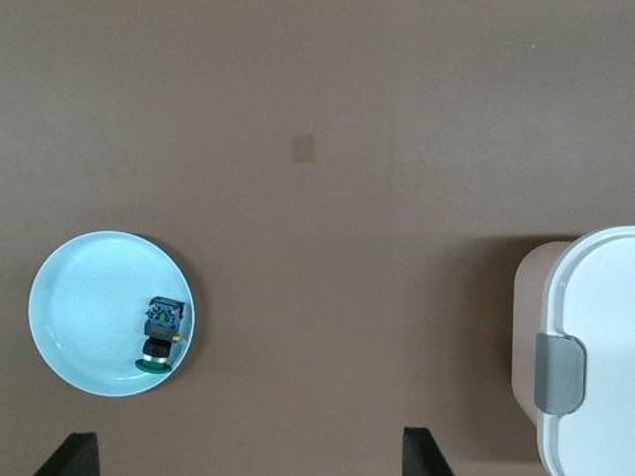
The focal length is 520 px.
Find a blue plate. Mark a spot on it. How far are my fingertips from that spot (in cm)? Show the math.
Where the fingertips would meet: at (254, 438), depth ≈ 16.4 cm
Blue plate: at (76, 320), depth ≈ 57.9 cm
Forward = object depth - fingertip depth = 57.9 - 16.4 = 41.5 cm
Right of the fingertips ≈ -22.8 cm
Down from the fingertips ≈ 2.3 cm
Straight-line distance = √(forward² + right² + down²) = √(41.5² + (-22.8)² + 2.3²) = 47.4 cm
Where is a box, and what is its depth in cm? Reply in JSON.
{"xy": [626, 371], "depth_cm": 40.9}
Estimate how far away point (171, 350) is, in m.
0.569
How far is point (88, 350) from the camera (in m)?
0.581
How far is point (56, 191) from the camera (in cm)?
56.9
